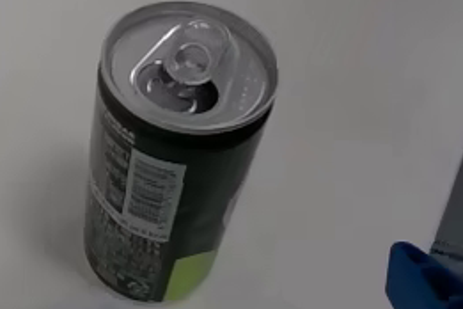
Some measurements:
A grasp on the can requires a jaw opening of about 5.0 centimeters.
